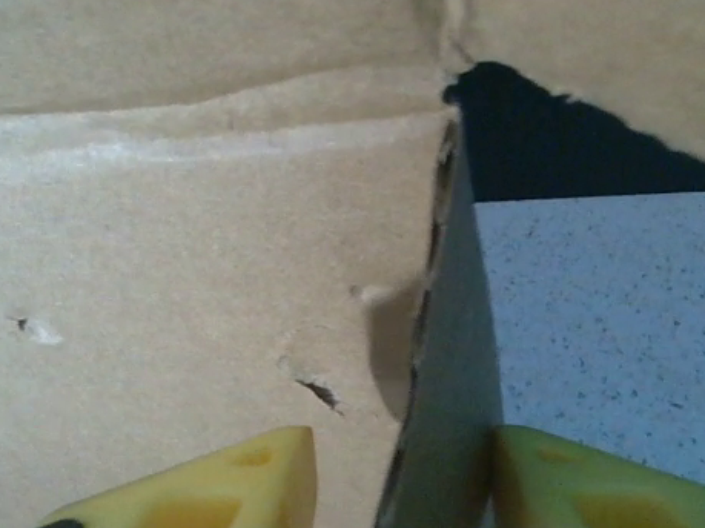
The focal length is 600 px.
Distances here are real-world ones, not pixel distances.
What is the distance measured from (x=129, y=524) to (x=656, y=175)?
1.219 feet

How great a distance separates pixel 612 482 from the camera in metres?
0.070

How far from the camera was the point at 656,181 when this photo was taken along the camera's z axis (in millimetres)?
364

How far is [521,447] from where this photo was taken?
81mm

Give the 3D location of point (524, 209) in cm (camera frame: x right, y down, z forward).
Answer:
(11.4, -3.6, 39.1)

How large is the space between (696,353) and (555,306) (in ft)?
0.238

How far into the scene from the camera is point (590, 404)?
0.890 feet

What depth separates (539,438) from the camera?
8.4cm

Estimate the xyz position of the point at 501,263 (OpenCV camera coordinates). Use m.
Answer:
(0.090, 0.000, 0.358)

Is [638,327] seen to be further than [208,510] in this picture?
Yes

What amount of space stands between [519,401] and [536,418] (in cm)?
1.2

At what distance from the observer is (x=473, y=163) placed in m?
0.391

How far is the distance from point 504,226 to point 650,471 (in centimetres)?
32.0

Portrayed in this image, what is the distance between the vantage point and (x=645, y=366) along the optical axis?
0.910ft

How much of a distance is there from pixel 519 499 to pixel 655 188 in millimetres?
347

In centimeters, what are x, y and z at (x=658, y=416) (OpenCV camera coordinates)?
(13.4, 6.7, 25.7)

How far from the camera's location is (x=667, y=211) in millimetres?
353

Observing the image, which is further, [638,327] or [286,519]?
[638,327]

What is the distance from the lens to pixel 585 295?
32.0 centimetres
